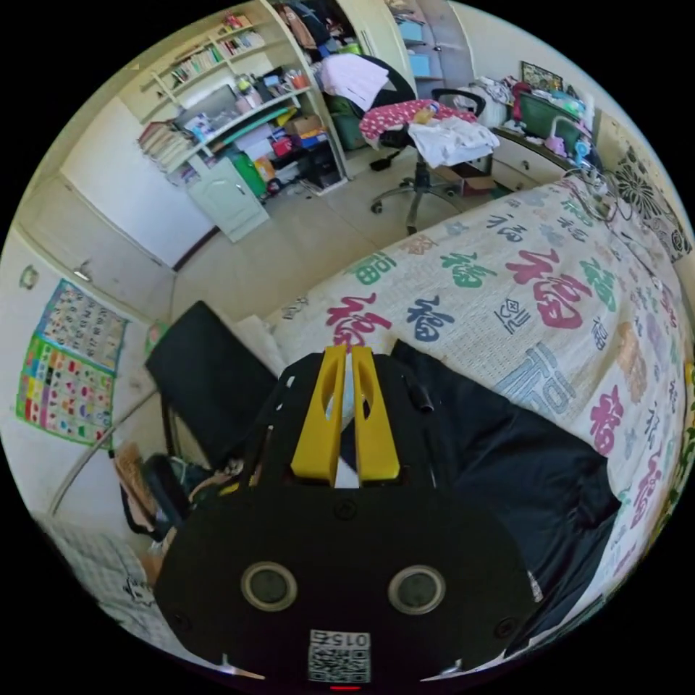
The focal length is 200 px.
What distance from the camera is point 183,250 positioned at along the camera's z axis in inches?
63.35

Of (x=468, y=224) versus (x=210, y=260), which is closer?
(x=468, y=224)

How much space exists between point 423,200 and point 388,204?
0.760 ft

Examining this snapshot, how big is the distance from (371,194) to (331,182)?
0.430 meters

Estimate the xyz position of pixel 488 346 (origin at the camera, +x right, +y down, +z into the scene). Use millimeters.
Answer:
(228, -11, 288)

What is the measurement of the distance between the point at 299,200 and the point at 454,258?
1.670 m

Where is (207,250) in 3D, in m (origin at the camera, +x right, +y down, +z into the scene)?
(-1.450, -1.047, 1.633)

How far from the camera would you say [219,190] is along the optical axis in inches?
41.11

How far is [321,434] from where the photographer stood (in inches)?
2.73

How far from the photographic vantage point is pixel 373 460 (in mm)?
61

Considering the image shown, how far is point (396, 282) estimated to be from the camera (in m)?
0.375

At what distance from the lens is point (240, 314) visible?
3.736 ft

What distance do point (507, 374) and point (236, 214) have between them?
193.9cm

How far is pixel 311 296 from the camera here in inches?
16.48

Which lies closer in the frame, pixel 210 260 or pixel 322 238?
pixel 322 238

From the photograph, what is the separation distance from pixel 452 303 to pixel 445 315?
0.028 m

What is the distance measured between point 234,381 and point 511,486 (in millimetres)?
430

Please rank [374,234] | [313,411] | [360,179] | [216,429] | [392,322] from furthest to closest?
[360,179]
[374,234]
[392,322]
[216,429]
[313,411]

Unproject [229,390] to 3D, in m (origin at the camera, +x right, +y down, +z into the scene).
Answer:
(-0.158, 0.050, 0.241)

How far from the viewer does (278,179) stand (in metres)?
1.517

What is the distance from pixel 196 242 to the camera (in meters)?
1.631

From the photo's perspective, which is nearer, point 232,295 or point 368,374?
point 368,374

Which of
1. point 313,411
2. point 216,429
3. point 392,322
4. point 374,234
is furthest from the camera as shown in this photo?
point 374,234
